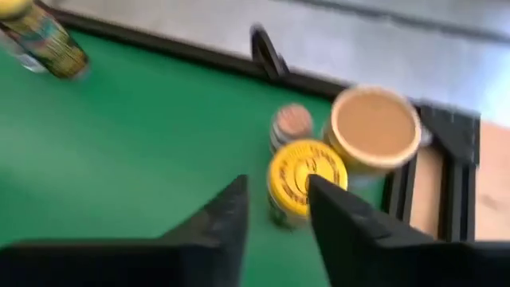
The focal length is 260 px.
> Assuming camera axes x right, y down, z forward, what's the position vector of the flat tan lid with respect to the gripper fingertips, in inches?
(2.9, -1.1, 2.7)
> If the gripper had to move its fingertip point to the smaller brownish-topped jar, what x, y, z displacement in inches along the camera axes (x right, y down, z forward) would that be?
(1.0, -1.5, 5.0)
